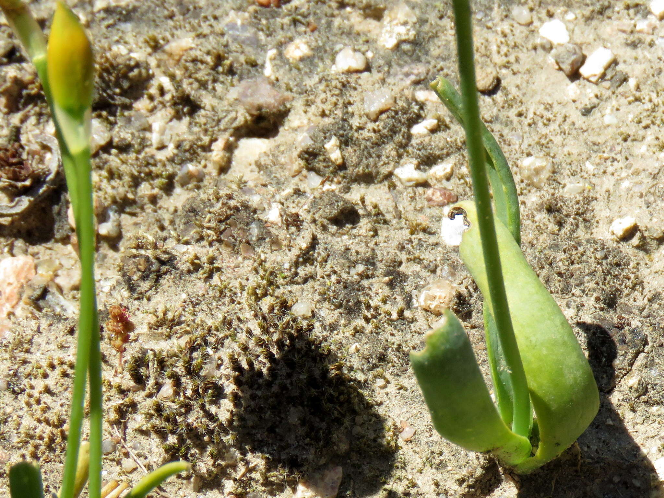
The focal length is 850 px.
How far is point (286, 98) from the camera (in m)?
0.258
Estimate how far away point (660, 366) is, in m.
0.212
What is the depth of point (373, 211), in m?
0.241
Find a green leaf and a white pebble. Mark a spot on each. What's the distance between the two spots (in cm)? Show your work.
Green leaf: pixel (538, 342), depth ≈ 17.5 cm
White pebble: pixel (436, 297), depth ≈ 22.4 cm
Difference in the image plane ≈ 1.6 cm
Depth difference = 22.4 - 17.5 = 4.9 cm
Straight-line distance = sqrt(difference in the image plane^2 + depth difference^2) = sqrt(1.6^2 + 4.9^2) = 5.2 cm
